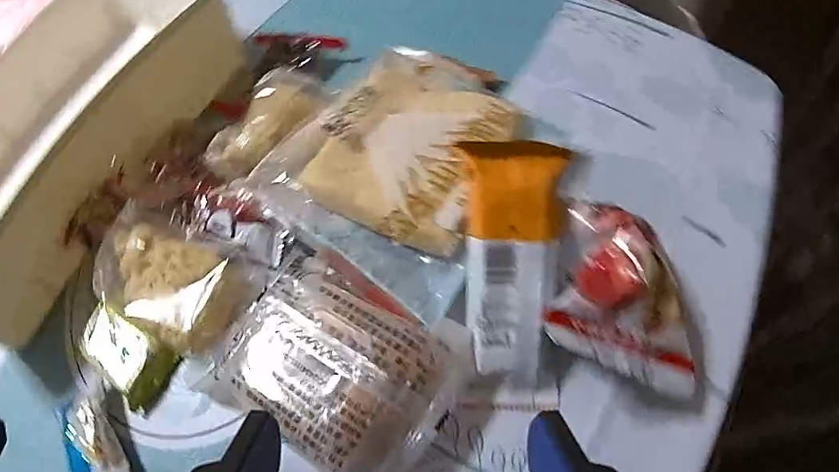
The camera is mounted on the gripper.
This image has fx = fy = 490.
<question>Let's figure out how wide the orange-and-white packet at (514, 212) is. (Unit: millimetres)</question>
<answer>Approx. 42 millimetres.</answer>
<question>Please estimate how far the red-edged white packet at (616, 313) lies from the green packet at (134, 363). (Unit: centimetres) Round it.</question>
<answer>Approx. 25 centimetres.</answer>
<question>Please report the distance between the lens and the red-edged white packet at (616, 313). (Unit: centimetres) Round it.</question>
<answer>Approx. 19 centimetres.</answer>
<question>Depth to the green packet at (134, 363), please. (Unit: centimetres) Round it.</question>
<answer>Approx. 25 centimetres.</answer>
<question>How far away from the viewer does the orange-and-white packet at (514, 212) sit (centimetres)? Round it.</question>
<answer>Approx. 21 centimetres.</answer>
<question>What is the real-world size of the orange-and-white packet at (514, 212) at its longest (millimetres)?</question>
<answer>Approx. 117 millimetres.</answer>
